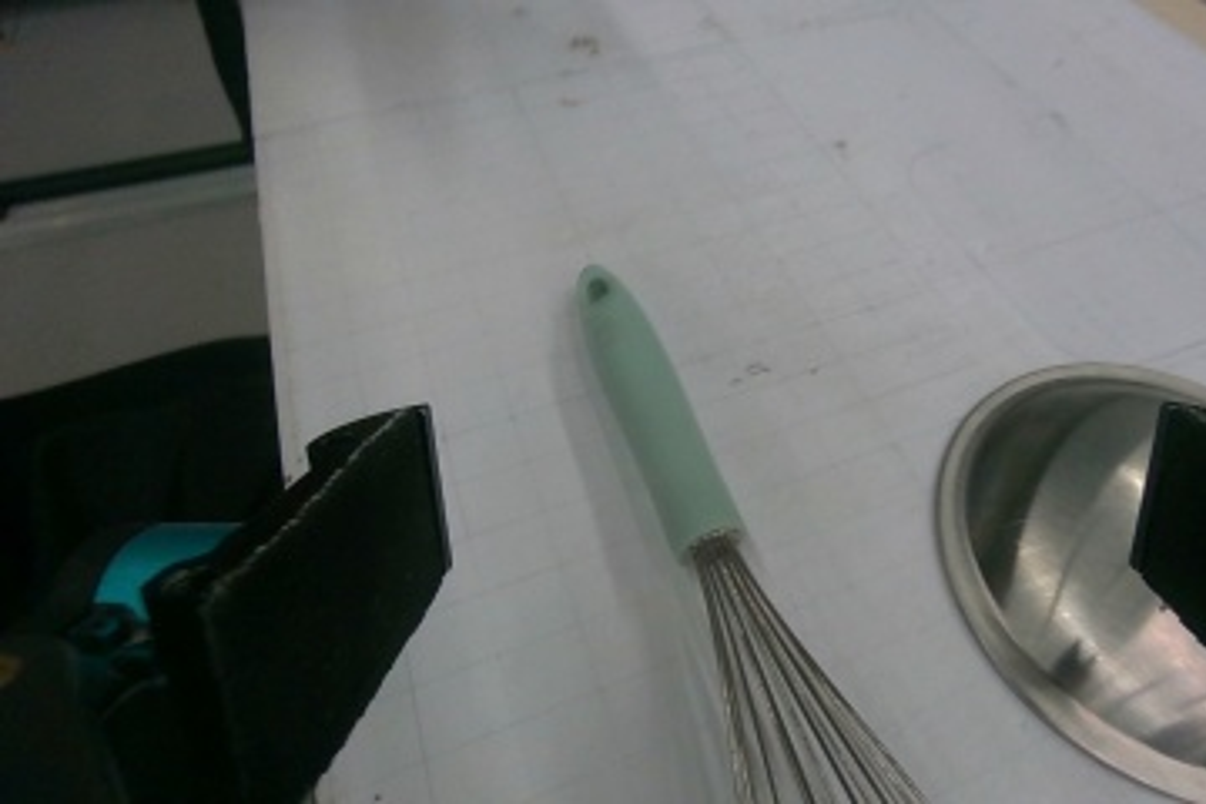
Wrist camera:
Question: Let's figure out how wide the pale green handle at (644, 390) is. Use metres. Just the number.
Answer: 0.022

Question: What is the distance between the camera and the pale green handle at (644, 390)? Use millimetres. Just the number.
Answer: 232

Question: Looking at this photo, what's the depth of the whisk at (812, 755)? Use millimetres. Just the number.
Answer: 191

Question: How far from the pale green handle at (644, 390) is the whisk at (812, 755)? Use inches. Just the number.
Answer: 4.5

